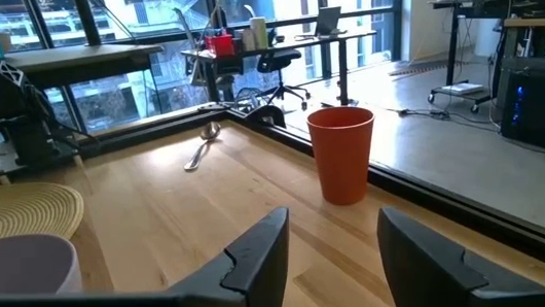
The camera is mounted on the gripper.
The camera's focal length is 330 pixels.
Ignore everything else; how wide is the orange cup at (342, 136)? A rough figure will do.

63 millimeters or so.

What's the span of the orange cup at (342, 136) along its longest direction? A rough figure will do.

Estimated 119 millimeters.

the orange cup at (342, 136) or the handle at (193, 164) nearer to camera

That would be the orange cup.

